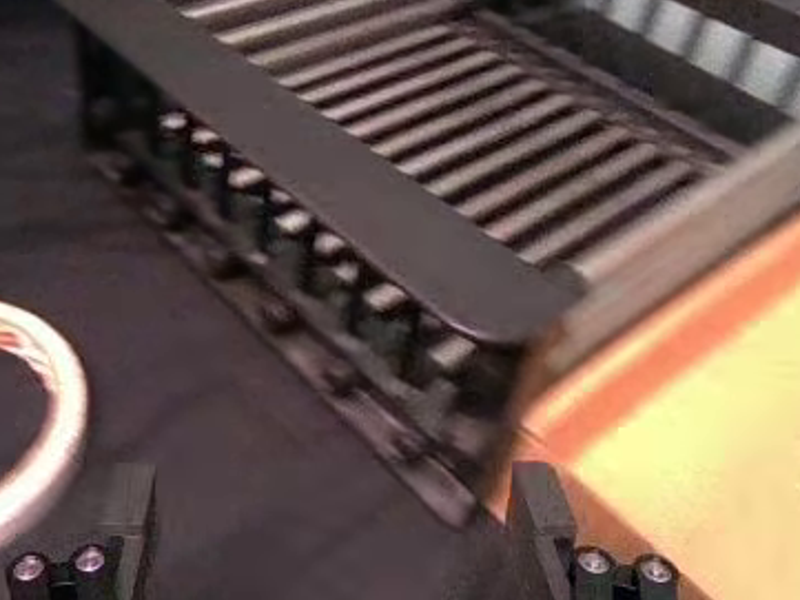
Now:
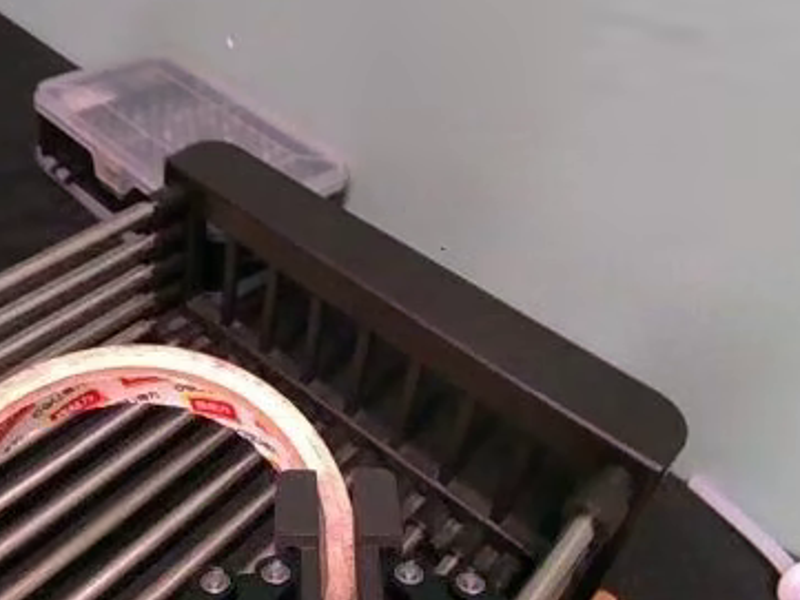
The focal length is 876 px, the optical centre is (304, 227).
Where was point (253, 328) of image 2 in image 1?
[535, 32]
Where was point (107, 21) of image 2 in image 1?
out of view
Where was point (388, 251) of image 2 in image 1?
out of view
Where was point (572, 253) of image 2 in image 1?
out of view
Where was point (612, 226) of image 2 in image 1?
out of view
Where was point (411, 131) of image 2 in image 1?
out of view
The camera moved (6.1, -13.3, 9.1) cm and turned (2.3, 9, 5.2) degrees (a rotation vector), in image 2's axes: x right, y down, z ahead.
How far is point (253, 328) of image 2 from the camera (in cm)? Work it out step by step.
In image 1: (535, 32)
Lens distortion: small
Without the rotation = (535, 32) rotated by (-2.3, -9, -5.2) degrees = (375, 60)
Parallax in y = 60 − 328 = -268 px
Pixels from centre = 60 − 227 = -167 px
Depth = (focal length × move down − pixels from centre × move ahead) / parallax = (876 × (-13.3) − (-167) × 9.1) / (-268) = (-11650.8 − (-1519.7)) / (-268) = -10131.1 / (-268) = 37.8 cm
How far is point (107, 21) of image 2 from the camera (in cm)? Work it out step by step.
In image 1: out of view, so can't triangulate
Estimated depth ≈ 56.8 cm
